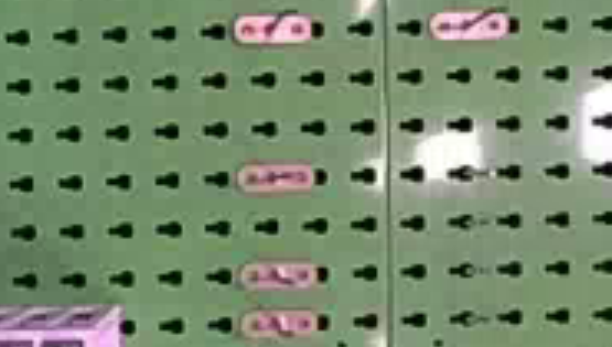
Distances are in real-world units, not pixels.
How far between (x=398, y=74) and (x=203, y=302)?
0.309 metres

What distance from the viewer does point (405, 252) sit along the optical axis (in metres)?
0.746

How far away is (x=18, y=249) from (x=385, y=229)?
0.377 m

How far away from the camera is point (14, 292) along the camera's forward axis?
0.695 m

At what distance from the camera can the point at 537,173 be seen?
2.512 ft

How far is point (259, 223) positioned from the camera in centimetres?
76.0

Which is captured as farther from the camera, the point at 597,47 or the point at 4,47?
the point at 597,47

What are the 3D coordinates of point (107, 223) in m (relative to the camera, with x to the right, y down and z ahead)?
(-0.203, 0.051, 0.711)

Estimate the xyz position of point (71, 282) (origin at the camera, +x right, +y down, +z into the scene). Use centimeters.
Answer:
(-24.7, 11.5, 72.1)

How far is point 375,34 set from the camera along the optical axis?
75.2 cm

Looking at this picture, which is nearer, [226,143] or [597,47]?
[226,143]

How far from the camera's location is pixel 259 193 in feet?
2.397

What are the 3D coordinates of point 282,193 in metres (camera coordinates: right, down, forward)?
(-0.026, 0.021, 0.734)

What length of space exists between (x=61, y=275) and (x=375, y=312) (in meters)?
0.325

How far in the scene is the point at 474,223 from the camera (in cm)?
75.9

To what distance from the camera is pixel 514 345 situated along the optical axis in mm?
756

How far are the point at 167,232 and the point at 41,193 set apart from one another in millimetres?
137

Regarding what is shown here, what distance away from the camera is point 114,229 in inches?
28.66

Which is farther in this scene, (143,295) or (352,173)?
(352,173)

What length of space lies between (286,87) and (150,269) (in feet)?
0.760

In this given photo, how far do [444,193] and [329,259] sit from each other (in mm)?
136
